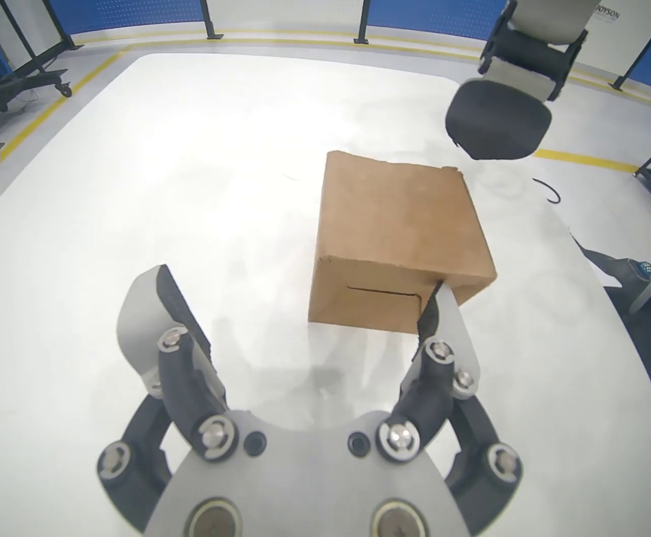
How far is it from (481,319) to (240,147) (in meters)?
0.292

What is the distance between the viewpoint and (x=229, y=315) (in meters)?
0.170

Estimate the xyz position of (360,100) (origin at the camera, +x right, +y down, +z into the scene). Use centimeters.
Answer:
(7.5, -26.0, 35.7)

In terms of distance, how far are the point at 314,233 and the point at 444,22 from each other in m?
3.292

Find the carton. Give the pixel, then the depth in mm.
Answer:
(402, 229), 111 mm

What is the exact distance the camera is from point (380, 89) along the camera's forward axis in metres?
0.384

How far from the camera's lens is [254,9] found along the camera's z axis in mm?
2050

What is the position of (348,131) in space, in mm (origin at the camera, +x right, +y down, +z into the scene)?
(48, -181, 308)

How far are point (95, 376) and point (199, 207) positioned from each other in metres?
0.150

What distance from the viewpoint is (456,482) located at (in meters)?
0.062

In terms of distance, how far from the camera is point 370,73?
1.373ft

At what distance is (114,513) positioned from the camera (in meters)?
0.108

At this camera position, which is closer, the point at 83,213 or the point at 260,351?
the point at 260,351

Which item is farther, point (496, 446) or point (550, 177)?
point (550, 177)

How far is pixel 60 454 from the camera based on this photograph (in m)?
0.119

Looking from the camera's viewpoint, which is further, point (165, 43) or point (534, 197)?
point (165, 43)

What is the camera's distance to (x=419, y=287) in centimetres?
11.6

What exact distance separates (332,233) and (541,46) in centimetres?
16.0
